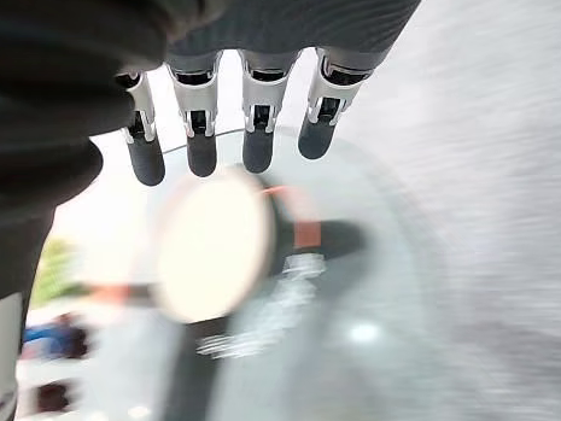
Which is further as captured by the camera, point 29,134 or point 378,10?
point 378,10

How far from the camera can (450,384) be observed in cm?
63.5

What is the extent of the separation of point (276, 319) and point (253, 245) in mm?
82

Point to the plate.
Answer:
[208,246]

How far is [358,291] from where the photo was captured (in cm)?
76.9

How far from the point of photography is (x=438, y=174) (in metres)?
0.741

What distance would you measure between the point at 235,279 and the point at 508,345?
1.486ft

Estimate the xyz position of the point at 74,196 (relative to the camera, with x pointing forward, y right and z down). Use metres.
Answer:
(0.059, -0.033, -0.002)

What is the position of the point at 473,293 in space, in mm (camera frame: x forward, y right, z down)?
(660, 308, 137)

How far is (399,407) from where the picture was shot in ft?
2.191

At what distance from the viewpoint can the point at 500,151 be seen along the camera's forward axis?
695 millimetres

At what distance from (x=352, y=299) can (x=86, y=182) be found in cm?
75.3

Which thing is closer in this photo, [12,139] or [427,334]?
[12,139]

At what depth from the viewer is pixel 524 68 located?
710 millimetres

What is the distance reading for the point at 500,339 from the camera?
61.9 cm

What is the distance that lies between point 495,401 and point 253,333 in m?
0.421

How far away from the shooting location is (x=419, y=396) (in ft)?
2.153
